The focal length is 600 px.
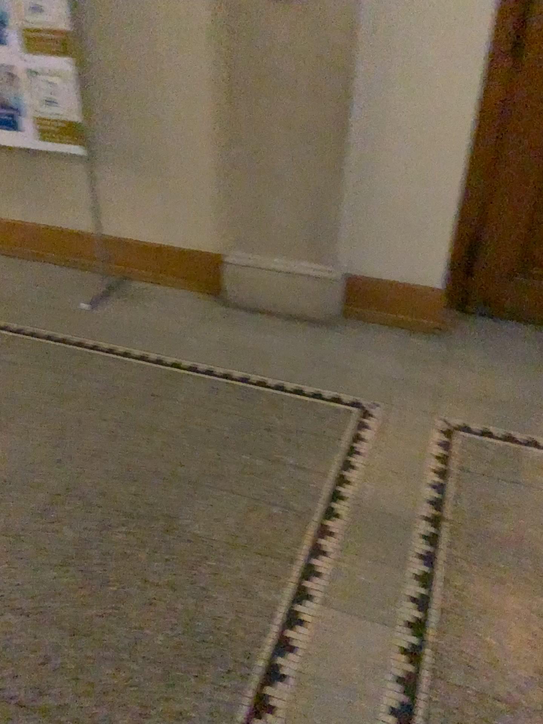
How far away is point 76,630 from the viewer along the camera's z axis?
1534 mm

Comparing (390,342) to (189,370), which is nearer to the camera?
(189,370)

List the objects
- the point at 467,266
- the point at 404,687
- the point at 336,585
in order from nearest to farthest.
the point at 404,687
the point at 336,585
the point at 467,266

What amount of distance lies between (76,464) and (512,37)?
242cm

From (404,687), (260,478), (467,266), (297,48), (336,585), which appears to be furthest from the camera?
(467,266)

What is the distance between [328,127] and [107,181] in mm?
1319

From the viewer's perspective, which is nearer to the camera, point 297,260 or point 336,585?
point 336,585

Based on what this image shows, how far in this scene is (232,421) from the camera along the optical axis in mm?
2318

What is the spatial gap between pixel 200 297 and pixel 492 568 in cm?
208

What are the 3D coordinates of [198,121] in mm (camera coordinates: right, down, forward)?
(-354, -1137, 2926)

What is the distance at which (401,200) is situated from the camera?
2777mm

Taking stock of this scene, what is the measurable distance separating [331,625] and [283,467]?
632mm

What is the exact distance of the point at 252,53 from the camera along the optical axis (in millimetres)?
2596

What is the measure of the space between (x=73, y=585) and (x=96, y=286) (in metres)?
2.06

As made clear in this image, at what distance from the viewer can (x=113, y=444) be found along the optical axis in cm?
218

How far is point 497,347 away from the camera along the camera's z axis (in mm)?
2900

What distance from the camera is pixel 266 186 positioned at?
2.85 m

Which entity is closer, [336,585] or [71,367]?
[336,585]

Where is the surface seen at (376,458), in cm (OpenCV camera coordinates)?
(38, 37, 215)

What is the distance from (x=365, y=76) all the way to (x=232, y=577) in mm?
2061

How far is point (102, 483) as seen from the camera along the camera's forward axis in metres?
2.01

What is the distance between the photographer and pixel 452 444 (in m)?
2.23

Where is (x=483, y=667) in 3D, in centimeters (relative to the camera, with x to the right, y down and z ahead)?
(53, 77, 148)
